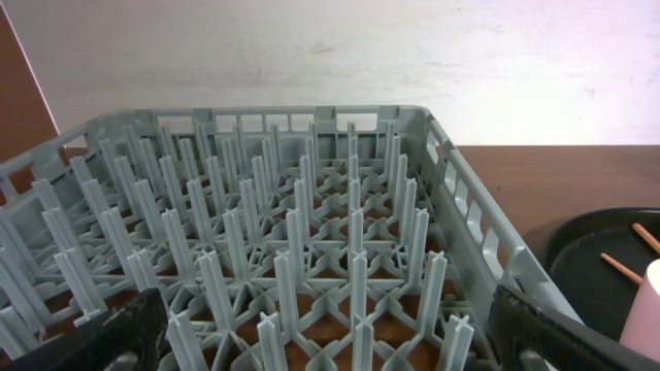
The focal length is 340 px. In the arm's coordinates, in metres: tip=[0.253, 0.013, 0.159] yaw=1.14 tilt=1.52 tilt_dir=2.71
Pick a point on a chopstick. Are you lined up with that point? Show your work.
Chopstick: pixel (622, 268)
Where the gripper would land if lowered vertically: below the picture
Gap right in the picture: about 0.284 m
Gap up in the picture: about 0.179 m
Picture right, in the arm's axes = (cos(yaw), sin(yaw)) = (cos(1.14), sin(1.14)) = (0.418, 0.909)
Picture up, in the arm's axes = (-sin(yaw), cos(yaw)) = (-0.909, 0.418)
Move = gap right * picture right + gap up * picture up = 0.284 * (0.418, 0.909) + 0.179 * (-0.909, 0.418) = (-0.044, 0.333) m
New position = tip + move = (0.253, 0.013) + (-0.044, 0.333) = (0.209, 0.346) m
Length of the move = sqrt((-0.044)^2 + 0.333^2) = 0.336 m
Lined up (within 0.02 m)? 0.336 >= 0.02, so no
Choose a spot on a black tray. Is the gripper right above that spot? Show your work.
Black tray: pixel (599, 292)
Where the gripper would land if lowered vertically: below the picture
Gap right in the picture: about 0.248 m
Gap up in the picture: about 0.156 m
Picture right, in the arm's axes = (cos(yaw), sin(yaw)) = (cos(1.14), sin(1.14)) = (0.418, 0.909)
Picture up, in the arm's axes = (-sin(yaw), cos(yaw)) = (-0.909, 0.418)
Move = gap right * picture right + gap up * picture up = 0.248 * (0.418, 0.909) + 0.156 * (-0.909, 0.418) = (-0.038, 0.291) m
New position = tip + move = (0.253, 0.013) + (-0.038, 0.291) = (0.215, 0.304) m
Length of the move = sqrt((-0.038)^2 + 0.291^2) = 0.293 m
Lined up (within 0.02 m)? 0.293 >= 0.02, so no
